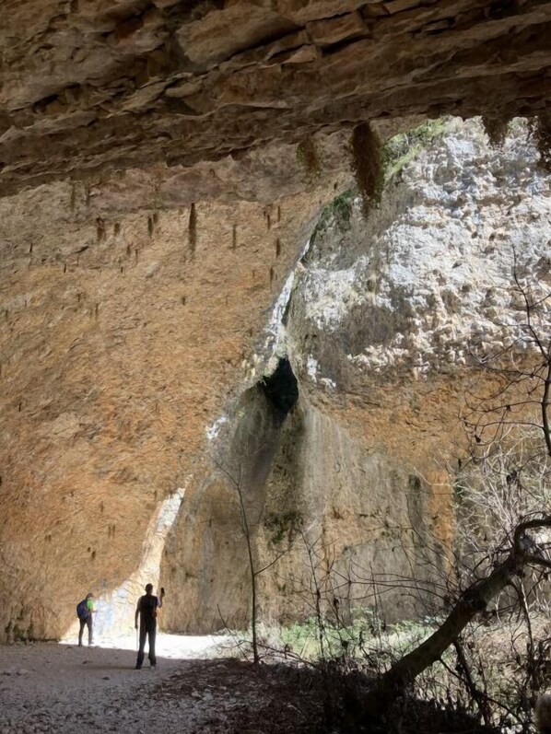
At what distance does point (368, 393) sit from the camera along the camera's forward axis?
1306 centimetres

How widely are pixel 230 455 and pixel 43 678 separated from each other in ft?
29.9

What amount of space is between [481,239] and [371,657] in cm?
825

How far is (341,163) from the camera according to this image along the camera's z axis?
25.5 feet

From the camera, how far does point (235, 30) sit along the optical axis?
4.00 metres

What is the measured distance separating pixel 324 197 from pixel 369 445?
5.90 metres

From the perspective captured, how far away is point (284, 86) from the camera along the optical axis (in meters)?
4.61

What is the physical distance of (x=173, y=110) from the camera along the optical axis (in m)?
4.84

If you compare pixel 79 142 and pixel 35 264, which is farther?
pixel 35 264

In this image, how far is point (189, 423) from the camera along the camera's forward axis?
15570 mm

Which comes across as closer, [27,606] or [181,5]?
[181,5]

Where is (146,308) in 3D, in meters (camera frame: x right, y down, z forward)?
(-2.22, -1.02, 12.52)

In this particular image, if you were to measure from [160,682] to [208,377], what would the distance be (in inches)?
277

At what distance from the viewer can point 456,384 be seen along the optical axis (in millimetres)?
12070

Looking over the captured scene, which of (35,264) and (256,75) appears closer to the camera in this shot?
(256,75)

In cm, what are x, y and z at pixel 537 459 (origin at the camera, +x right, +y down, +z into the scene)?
(424, 149, 1174)

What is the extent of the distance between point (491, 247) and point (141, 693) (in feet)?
28.3

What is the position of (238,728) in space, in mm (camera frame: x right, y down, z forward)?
(-302, 2934, 5883)

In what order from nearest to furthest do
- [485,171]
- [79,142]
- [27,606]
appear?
[79,142] < [485,171] < [27,606]

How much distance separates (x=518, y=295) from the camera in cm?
1154

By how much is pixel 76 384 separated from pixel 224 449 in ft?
17.1

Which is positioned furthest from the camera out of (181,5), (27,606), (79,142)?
(27,606)

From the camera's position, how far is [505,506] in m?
7.07
